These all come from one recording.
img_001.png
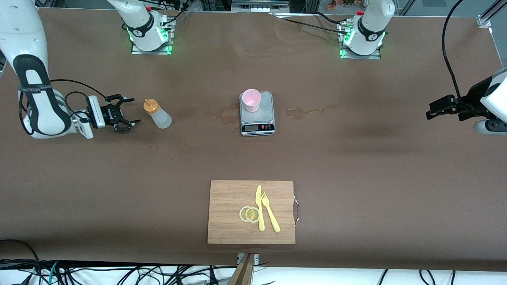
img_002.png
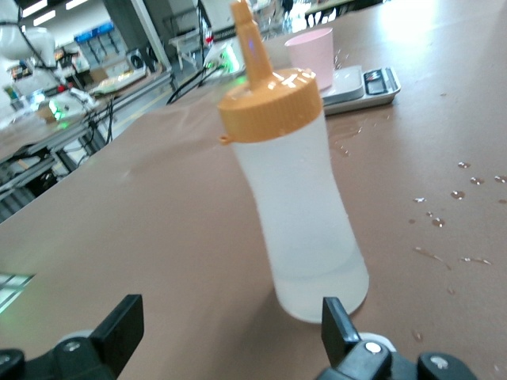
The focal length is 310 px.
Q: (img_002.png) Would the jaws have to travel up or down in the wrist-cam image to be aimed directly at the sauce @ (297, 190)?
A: Up
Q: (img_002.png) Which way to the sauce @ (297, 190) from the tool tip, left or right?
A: Right
